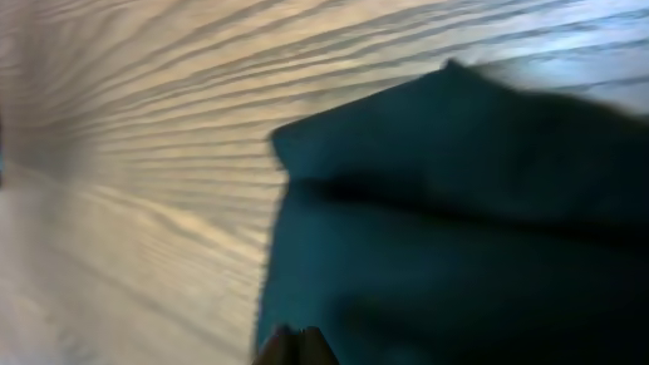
| the surface at 269,215 depth estimate | 19.7 cm |
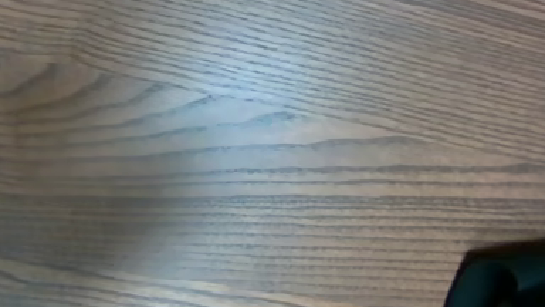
| the surface at 186,175 depth estimate | 28.5 cm |
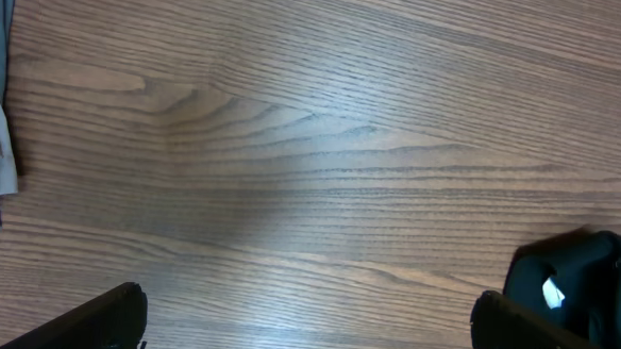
| the surface at 203,162 depth estimate | 27.9 cm |
